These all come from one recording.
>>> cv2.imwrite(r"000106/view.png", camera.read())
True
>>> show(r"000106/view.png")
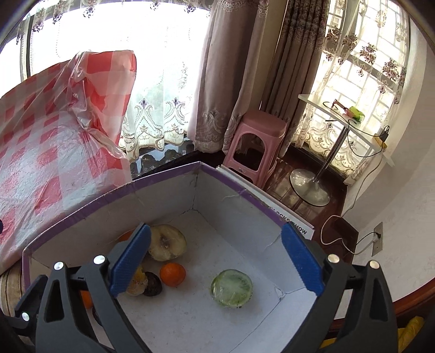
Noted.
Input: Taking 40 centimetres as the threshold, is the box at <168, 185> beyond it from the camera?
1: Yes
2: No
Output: 2
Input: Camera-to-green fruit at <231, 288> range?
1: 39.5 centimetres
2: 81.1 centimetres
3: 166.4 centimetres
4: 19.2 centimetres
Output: 4
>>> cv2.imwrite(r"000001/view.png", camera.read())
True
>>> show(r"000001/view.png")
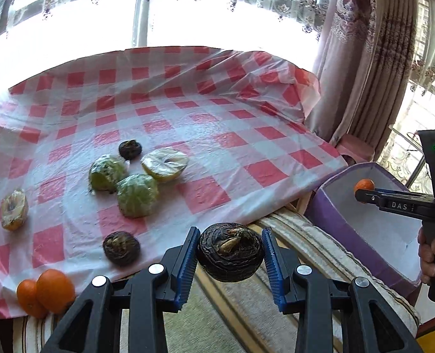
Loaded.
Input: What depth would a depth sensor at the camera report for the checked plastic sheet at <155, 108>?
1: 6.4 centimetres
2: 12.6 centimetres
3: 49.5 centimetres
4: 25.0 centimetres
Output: 3
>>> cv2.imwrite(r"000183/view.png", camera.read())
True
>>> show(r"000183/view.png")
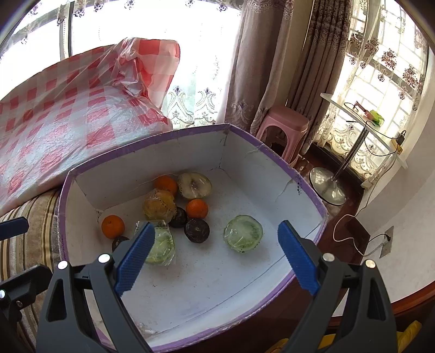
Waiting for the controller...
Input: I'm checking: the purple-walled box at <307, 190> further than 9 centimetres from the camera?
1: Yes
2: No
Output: 1
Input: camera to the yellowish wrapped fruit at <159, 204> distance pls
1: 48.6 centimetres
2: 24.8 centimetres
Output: 2
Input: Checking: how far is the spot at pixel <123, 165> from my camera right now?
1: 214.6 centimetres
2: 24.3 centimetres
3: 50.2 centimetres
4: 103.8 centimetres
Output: 2
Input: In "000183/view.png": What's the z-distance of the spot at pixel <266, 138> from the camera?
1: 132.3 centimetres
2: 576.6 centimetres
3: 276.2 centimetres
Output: 1
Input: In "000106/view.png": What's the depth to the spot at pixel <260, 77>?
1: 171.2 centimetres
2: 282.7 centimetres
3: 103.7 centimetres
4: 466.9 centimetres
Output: 3
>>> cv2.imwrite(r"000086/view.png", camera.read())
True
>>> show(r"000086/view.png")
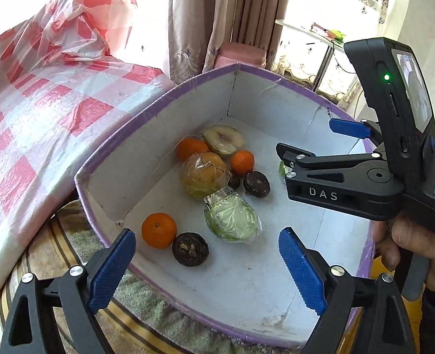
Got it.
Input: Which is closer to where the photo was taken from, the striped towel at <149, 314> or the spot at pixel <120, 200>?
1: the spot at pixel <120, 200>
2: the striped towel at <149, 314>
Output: 2
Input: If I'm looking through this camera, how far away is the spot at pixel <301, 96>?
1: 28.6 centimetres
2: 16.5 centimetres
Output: 1
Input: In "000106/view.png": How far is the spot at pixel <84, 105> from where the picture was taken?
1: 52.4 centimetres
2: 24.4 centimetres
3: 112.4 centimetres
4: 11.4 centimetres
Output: 2
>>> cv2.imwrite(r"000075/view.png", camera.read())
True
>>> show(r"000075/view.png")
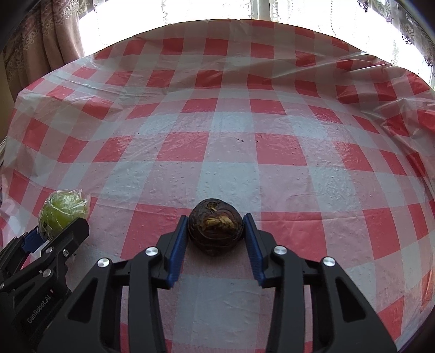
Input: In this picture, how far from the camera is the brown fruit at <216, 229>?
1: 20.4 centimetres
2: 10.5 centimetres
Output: 2
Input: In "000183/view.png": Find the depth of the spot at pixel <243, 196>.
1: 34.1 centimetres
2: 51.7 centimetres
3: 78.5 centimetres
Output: 1
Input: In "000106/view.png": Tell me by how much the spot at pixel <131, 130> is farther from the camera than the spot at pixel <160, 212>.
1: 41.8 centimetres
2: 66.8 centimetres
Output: 2
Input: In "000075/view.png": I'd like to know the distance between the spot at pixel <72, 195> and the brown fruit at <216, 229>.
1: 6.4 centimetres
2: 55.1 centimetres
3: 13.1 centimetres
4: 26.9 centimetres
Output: 3
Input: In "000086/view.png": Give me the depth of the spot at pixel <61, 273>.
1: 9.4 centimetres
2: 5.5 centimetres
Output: 1
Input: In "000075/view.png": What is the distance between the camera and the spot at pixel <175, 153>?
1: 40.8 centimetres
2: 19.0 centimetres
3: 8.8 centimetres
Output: 2
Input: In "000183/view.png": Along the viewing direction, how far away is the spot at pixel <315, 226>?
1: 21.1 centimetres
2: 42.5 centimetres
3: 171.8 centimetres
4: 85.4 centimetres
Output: 1
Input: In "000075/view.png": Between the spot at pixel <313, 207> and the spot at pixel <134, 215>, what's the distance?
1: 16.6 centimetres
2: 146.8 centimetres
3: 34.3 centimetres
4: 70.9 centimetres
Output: 1
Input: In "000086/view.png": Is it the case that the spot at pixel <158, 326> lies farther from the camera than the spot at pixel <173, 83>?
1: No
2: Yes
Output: 1
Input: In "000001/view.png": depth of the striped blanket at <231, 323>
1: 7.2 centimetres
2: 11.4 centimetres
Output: 2
